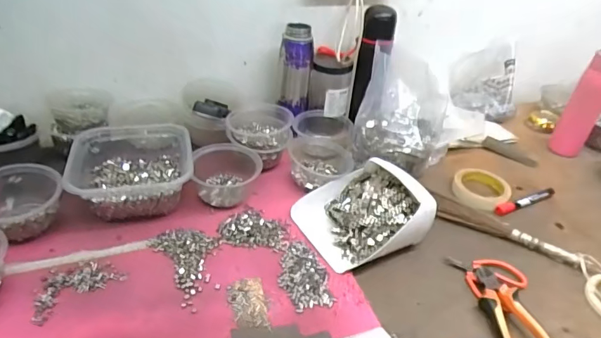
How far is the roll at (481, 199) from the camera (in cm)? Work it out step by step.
Edges: (452, 180), (511, 197)
Real size across the view ≈ 11.1 cm
Size in the image = √((511 - 452)² + (197 - 180)²) = 61 px
Focal length ≈ 430 px
Distance from the camera = focal length × real size / size in the image = 430 × 11.1 / 61 = 78.2 cm
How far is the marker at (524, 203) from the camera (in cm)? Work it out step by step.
Edges: (494, 212), (554, 190)
Real size across the view ≈ 11.4 cm
Size in the image = √((554 - 494)² + (212 - 190)²) = 64 px
Distance from the camera = focal length × real size / size in the image = 430 × 11.4 / 64 = 76.6 cm
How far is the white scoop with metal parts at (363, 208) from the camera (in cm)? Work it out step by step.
Edges: (312, 245), (422, 184)
Real size across the view ≈ 18.7 cm
Size in the image = √((422 - 312)² + (245 - 184)²) = 126 px
Distance from the camera = focal length × real size / size in the image = 430 × 18.7 / 126 = 63.8 cm
